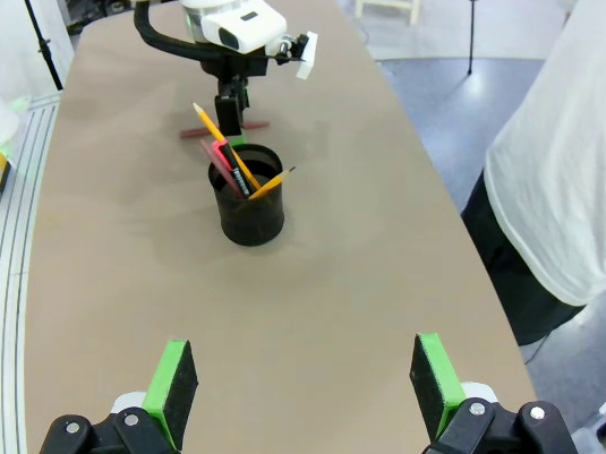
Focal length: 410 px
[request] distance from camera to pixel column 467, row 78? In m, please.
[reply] 2.267m or so.
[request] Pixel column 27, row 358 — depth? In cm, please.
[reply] Looks like 41.3cm.
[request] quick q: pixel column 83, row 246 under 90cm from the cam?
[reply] yep
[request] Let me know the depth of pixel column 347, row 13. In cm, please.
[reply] That's 260.0cm.
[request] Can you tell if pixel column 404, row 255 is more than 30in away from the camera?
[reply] nope
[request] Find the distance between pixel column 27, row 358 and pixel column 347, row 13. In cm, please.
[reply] About 281.8cm, straight-line.
